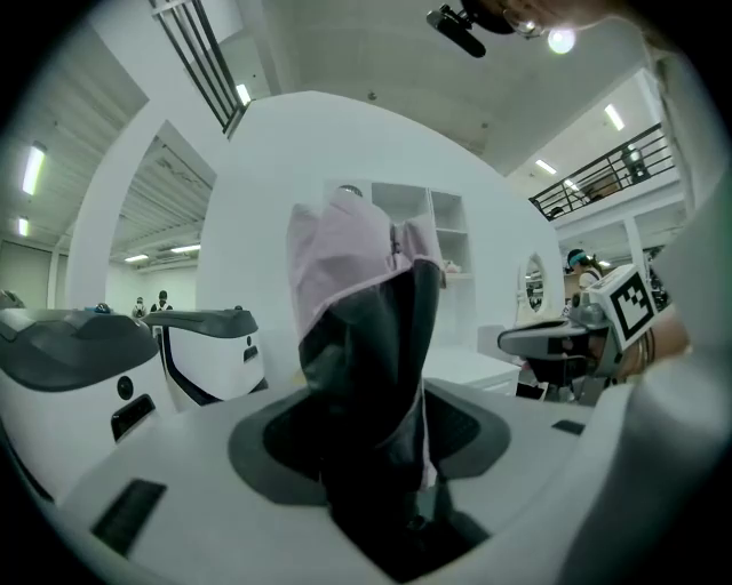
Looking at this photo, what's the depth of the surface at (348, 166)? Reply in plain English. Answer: From where the picture was taken, the surface at (348, 166) is about 124.0 centimetres away.
